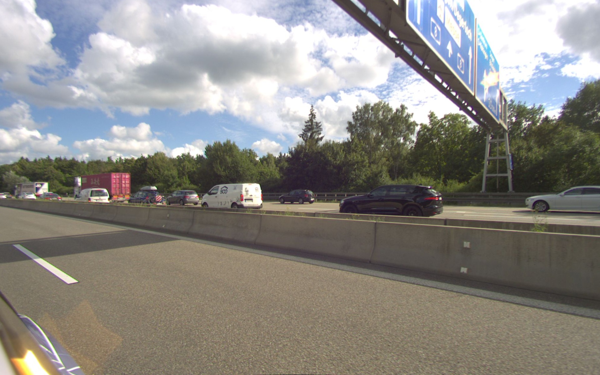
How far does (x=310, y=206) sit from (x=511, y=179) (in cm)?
1676

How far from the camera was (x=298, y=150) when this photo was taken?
43044mm

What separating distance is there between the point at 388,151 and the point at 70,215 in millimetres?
48564

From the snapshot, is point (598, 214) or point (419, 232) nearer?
point (419, 232)

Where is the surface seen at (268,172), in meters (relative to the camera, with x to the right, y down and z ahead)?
(-6.25, -3.09, 72.50)

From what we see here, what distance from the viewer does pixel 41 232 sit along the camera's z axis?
39.8 feet

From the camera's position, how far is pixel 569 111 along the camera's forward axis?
4908cm

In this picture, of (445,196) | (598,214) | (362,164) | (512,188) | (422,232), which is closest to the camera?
(422,232)

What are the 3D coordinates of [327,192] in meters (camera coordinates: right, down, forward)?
(4.32, 0.81, 41.08)

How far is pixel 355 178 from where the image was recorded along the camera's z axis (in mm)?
39017

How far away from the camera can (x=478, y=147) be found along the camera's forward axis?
4087 cm

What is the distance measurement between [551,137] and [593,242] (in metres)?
34.1

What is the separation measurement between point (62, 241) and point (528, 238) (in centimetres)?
1189

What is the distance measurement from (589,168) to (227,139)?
52219 millimetres

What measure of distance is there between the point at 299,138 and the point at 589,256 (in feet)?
183

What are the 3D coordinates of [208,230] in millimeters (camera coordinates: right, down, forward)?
(-2829, 1386, 10133)

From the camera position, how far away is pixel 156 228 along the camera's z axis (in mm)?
12204

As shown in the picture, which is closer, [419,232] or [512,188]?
[419,232]

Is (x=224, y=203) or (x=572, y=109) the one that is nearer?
(x=224, y=203)

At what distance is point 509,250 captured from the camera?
4829 mm

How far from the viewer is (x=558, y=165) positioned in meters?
25.6

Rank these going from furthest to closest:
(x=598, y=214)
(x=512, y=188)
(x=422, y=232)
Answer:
(x=512, y=188) → (x=598, y=214) → (x=422, y=232)

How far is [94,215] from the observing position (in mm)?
17471
